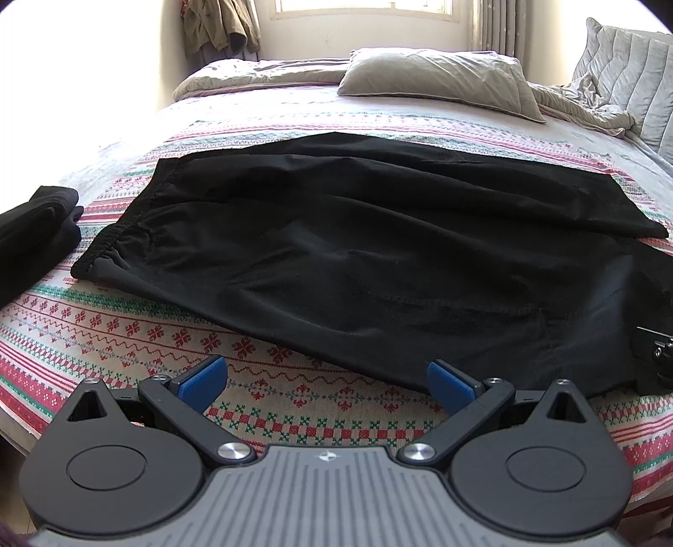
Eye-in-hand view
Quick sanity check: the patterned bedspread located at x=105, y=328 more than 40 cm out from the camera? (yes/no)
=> no
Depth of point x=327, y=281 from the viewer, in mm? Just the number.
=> 238
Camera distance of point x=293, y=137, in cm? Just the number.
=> 48.3
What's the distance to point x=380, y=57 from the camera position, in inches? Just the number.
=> 28.7
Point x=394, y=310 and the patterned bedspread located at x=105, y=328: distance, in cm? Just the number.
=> 25.5
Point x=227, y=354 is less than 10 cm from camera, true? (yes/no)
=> no
